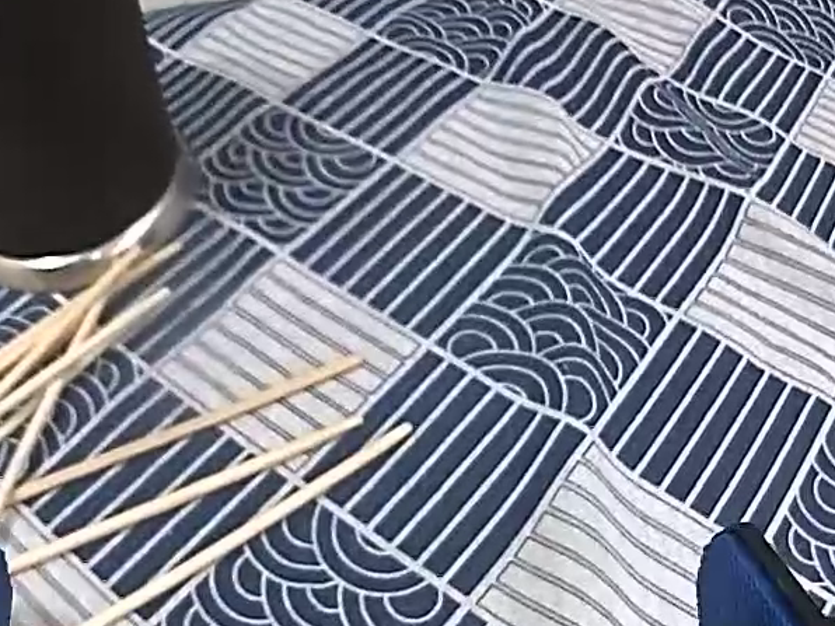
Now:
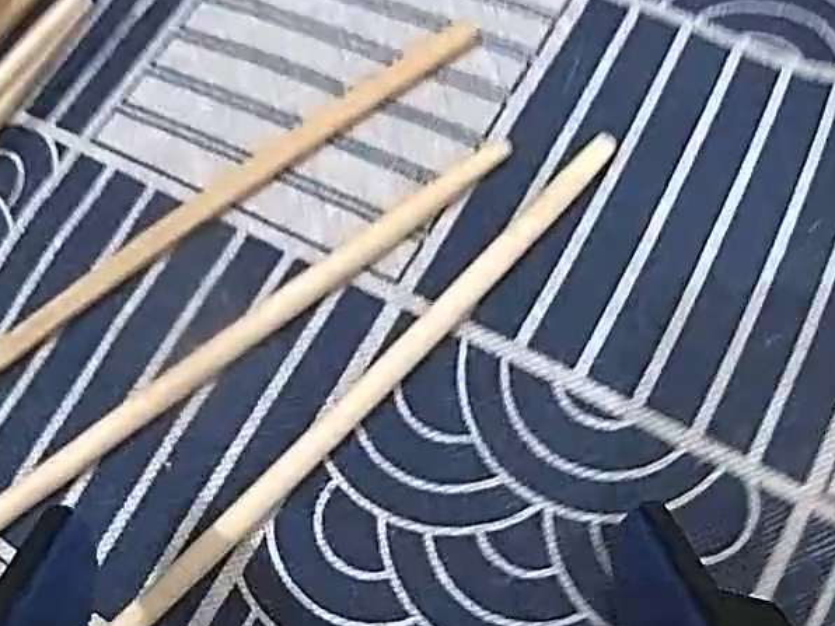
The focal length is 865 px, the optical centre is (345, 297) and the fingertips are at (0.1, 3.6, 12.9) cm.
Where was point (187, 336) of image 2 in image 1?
[190, 476]
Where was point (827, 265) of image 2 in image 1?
[506, 499]
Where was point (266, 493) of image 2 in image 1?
[213, 553]
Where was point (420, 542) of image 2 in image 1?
[280, 587]
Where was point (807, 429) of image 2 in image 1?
[475, 572]
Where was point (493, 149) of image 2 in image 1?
[354, 420]
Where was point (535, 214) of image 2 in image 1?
[366, 454]
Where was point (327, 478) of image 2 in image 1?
[243, 552]
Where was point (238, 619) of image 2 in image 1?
[187, 608]
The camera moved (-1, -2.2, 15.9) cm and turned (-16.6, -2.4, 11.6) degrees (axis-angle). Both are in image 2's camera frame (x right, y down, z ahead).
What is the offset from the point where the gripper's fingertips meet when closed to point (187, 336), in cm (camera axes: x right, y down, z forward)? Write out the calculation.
Same point in image 1: (190, 476)
Lens distortion: too large to triangulate
Depth ≈ 14.7 cm
Right of the camera = (x - centre x) · depth / focal length = (187 - 345) · 14.7 / 865 = -2.7 cm
Down from the camera = (y - centre y) · depth / focal length = (336 - 297) · 14.7 / 865 = 0.7 cm
Offset = (right, down, depth) - fingertips = (-2.7, 0.7, 14.7) - (0.1, 3.6, 12.9) = (-2.8, -2.9, 1.8) cm
Between the fingers? no
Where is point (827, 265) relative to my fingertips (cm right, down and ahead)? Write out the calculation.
Same point in image 1: (506, 499)
Lens distortion: too large to triangulate
Depth ≈ 12.7 cm
Right of the camera ≈ 8.0 cm
Down from the camera ≈ -0.5 cm
Offset = (right, down, depth) - fingertips = (8.0, -0.5, 12.7) - (0.1, 3.6, 12.9) = (7.9, -4.1, -0.2) cm
Between the fingers? no
